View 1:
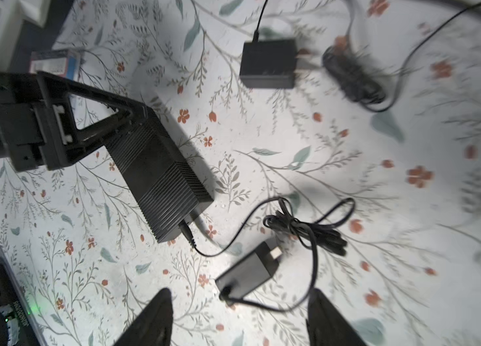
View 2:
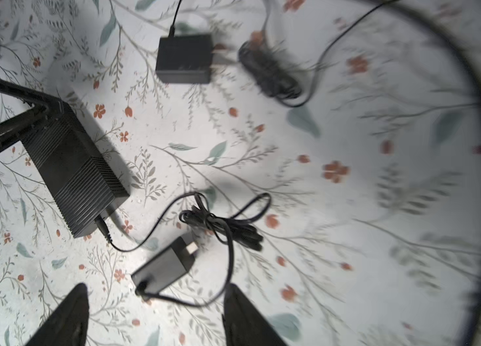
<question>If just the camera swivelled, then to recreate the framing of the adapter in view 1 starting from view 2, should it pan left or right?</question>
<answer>left</answer>
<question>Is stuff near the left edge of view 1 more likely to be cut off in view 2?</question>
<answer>yes</answer>
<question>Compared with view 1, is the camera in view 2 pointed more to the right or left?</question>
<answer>right</answer>
